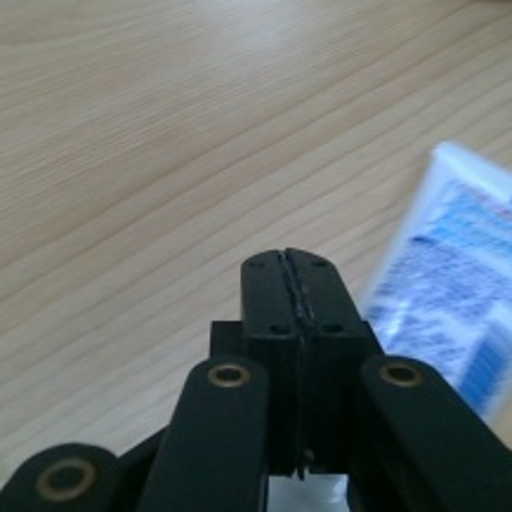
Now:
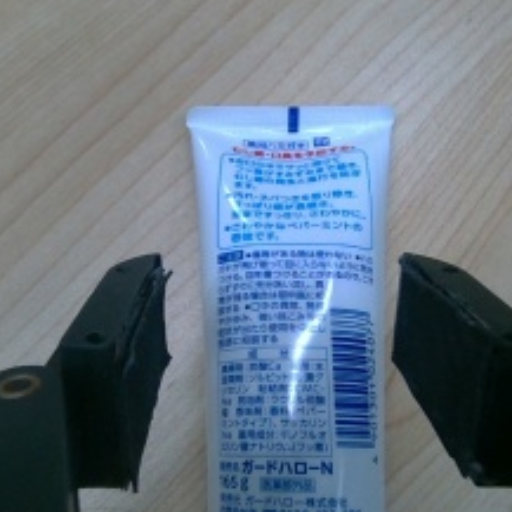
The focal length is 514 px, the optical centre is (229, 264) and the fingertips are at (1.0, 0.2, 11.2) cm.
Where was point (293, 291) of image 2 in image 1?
[460, 290]
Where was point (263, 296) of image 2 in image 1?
[433, 279]
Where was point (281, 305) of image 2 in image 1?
[445, 293]
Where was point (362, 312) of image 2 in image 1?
out of view
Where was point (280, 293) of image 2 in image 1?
[448, 285]
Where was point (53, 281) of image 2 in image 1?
[191, 260]
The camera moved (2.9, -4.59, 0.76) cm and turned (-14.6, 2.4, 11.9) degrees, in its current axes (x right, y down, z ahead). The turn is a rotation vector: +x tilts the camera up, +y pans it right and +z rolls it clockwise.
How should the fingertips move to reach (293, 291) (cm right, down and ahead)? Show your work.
Match in image 1: (460, 290)
Lens distortion: small
Without the rotation = (460, 290) rotated by (14.6, -2.4, -11.9) degrees = (428, 112)
Disparity in y = 112 - 291 = -179 px
Pixels from centre = 112 - 264 = -152 px
Depth = (focal length * move down - pixels from centre * move ahead) / disparity = (514 * (-4.59) - (-152) * 0.76) / (-179) = (-2359.26 - (-115.52)) / (-179) = -2243.74 / (-179) = 12.5 cm
Right of the camera = (x - centre x) * depth / focal length = (293 - 229) * 12.5 / 514 = 1.6 cm
Down from the camera = (y - centre y) * depth / focal length = (291 - 264) * 12.5 / 514 = 0.7 cm
From the fingertips = (right, down, depth) - fingertips = (1.6, 0.7, 12.5) - (1.0, 0.2, 11.2) = (0.6, 0.5, 1.3) cm
Would the fingertips close on that exact spot? maybe
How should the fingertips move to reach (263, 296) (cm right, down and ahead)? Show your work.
Match in image 1: (433, 279)
Lens distortion: small
Without the rotation = (433, 279) rotated by (14.6, -2.4, -11.9) degrees = (400, 106)
Disparity in y = 106 - 296 = -190 px
Pixels from centre = 106 - 264 = -158 px
Depth = (focal length * move down - pixels from centre * move ahead) / disparity = (514 * (-4.59) - (-158) * 0.76) / (-190) = (-2359.26 - (-120.08)) / (-190) = -2239.18 / (-190) = 11.8 cm
Right of the camera = (x - centre x) * depth / focal length = (263 - 229) * 11.8 / 514 = 0.8 cm
Down from the camera = (y - centre y) * depth / focal length = (296 - 264) * 11.8 / 514 = 0.7 cm
From the fingertips = (right, down, depth) - fingertips = (0.8, 0.7, 11.8) - (1.0, 0.2, 11.2) = (-0.2, 0.5, 0.6) cm
Would the fingertips close on that exact spot? yes
